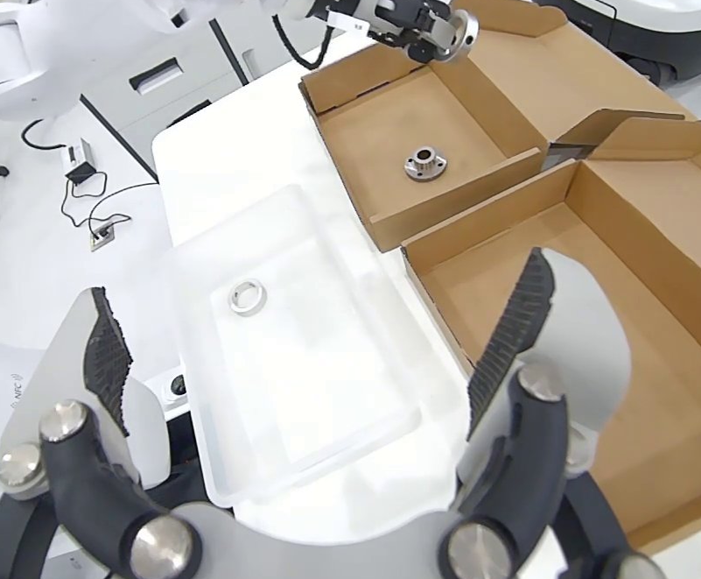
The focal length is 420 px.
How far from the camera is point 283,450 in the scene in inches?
17.91

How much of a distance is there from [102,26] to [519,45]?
2.004 feet

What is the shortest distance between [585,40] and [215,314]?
28.79 inches

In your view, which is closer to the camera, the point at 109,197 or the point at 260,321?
the point at 260,321

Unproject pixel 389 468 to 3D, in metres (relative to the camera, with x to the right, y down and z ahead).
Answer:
(0.035, 0.176, 0.424)

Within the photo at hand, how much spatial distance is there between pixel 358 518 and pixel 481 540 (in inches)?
15.66

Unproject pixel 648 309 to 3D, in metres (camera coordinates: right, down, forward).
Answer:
(0.299, 0.021, 0.428)

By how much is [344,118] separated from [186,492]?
581 mm

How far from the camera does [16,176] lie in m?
2.22

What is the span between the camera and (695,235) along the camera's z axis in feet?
1.33

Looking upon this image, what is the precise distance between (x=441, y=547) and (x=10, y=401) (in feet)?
1.55

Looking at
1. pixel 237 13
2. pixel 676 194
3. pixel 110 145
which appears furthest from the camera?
pixel 110 145

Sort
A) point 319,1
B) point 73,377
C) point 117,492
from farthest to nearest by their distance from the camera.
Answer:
point 319,1 > point 73,377 > point 117,492

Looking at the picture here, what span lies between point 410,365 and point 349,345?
7.3 centimetres

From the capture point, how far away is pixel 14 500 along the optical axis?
0.241ft

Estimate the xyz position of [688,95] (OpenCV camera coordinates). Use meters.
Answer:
(1.140, -0.650, 1.367)

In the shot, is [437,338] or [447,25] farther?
[437,338]

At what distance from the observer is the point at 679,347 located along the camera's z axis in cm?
40.5

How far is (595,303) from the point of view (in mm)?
88

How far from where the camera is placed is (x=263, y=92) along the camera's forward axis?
0.75 m

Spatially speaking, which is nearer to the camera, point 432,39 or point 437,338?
point 432,39

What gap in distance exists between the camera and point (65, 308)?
5.428ft

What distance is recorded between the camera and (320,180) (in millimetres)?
618
